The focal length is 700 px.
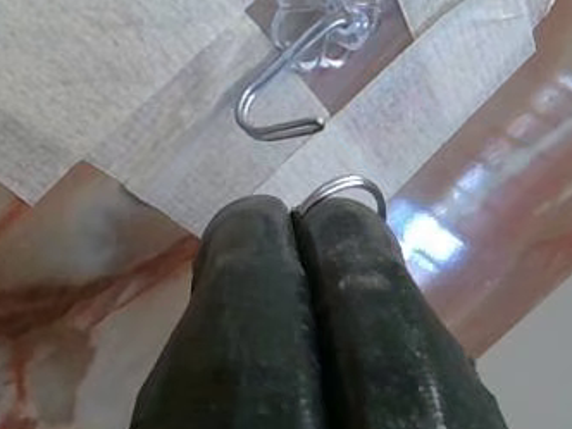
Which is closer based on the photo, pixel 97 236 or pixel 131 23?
pixel 131 23

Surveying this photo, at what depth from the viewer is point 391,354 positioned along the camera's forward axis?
0.064 meters

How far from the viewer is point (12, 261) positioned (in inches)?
4.16

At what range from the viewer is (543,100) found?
0.589 ft

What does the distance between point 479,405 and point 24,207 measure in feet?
0.229

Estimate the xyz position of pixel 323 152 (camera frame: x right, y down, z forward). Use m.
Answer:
(0.007, -0.012, 0.135)

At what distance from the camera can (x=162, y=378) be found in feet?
0.219

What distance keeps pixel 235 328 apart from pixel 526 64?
0.398 ft

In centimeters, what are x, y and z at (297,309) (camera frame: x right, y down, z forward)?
(0.1, 1.0, 7.4)

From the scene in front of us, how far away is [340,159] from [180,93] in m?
0.045

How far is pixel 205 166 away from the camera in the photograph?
0.389 feet

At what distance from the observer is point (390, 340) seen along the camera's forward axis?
6.5 centimetres

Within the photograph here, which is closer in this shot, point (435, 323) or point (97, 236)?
point (435, 323)

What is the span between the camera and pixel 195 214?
125 mm

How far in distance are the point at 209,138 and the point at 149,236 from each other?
0.021m

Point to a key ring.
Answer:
(341, 193)

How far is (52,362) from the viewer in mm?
126

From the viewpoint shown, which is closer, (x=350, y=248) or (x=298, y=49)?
(x=350, y=248)
